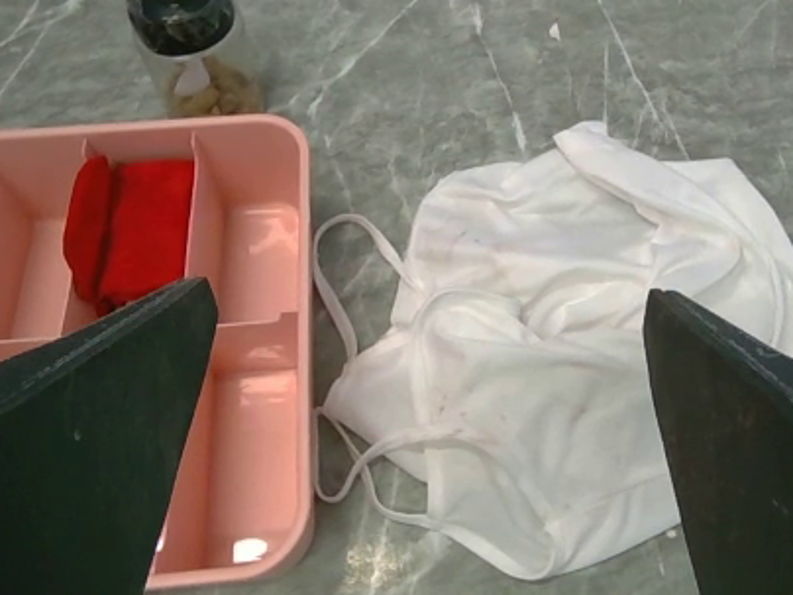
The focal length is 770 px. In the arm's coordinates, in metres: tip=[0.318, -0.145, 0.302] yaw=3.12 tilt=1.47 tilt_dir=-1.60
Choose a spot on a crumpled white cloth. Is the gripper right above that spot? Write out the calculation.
Crumpled white cloth: pixel (589, 326)
Going straight down, the gripper lands at: (412, 561)
Error right in the image: about 0.093 m
Error up in the image: about 0.120 m
Image right, in the arm's axes = (cos(yaw), sin(yaw)) = (cos(3.12), sin(3.12)) = (-1.000, 0.022)
Image up, in the arm's axes = (-sin(yaw), cos(yaw)) = (-0.022, -1.000)
Move = error right * image right + error up * image up = 0.093 * (-1.000, 0.022) + 0.120 * (-0.022, -1.000) = (-0.096, -0.118) m
New position = tip + move = (0.318, -0.145) + (-0.096, -0.118) = (0.222, -0.263) m
Distance to move = sqrt((-0.096)^2 + (-0.118)^2) = 0.152 m
Lined up (within 0.02 m)? 0.152 >= 0.02, so no
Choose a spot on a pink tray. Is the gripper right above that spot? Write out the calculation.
Pink tray: pixel (262, 326)
Going straight down, the gripper lands at: (412, 561)
Error right in the image: about -0.080 m
Error up in the image: about 0.095 m
Image right, in the arm's axes = (cos(yaw), sin(yaw)) = (cos(3.12), sin(3.12)) = (-1.000, 0.022)
Image up, in the arm's axes = (-sin(yaw), cos(yaw)) = (-0.022, -1.000)
Move = error right * image right + error up * image up = -0.080 * (-1.000, 0.022) + 0.095 * (-0.022, -1.000) = (0.078, -0.097) m
New position = tip + move = (0.318, -0.145) + (0.078, -0.097) = (0.396, -0.242) m
Distance to move = sqrt(0.078^2 + (-0.097)^2) = 0.124 m
Lined up (within 0.02 m)? 0.124 >= 0.02, so no
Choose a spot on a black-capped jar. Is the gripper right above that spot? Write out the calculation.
Black-capped jar: pixel (183, 20)
Going straight down, the gripper lands at: (412, 561)
Error right in the image: about -0.143 m
Error up in the image: about 0.258 m
Image right, in the arm's axes = (cos(yaw), sin(yaw)) = (cos(3.12), sin(3.12)) = (-1.000, 0.022)
Image up, in the arm's axes = (-sin(yaw), cos(yaw)) = (-0.022, -1.000)
Move = error right * image right + error up * image up = -0.143 * (-1.000, 0.022) + 0.258 * (-0.022, -1.000) = (0.137, -0.261) m
New position = tip + move = (0.318, -0.145) + (0.137, -0.261) = (0.455, -0.406) m
Distance to move = sqrt(0.137^2 + (-0.261)^2) = 0.295 m
Lined up (within 0.02 m)? 0.295 >= 0.02, so no
